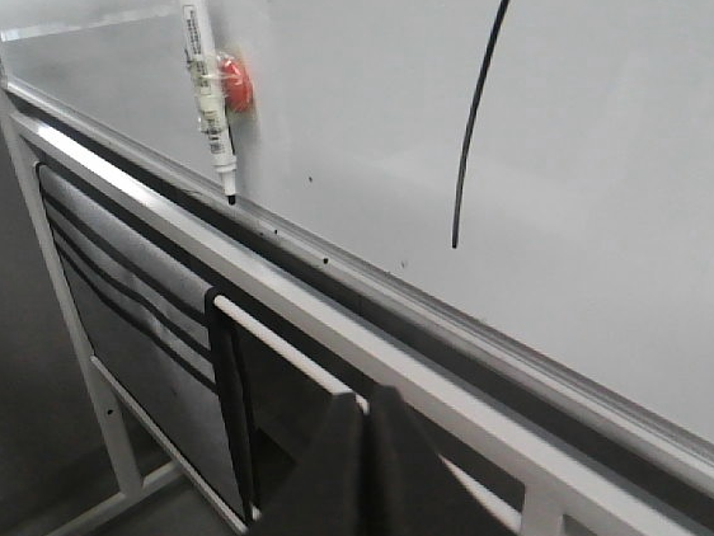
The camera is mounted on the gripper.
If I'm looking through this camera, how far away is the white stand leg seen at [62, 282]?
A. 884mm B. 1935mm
A
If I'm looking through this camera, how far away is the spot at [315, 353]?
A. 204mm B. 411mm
B
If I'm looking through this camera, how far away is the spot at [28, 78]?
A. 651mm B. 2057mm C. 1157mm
A
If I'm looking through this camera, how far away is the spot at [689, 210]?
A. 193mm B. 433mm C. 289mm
A
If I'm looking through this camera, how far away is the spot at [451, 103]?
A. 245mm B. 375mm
A
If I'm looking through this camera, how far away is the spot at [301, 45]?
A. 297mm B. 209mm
A
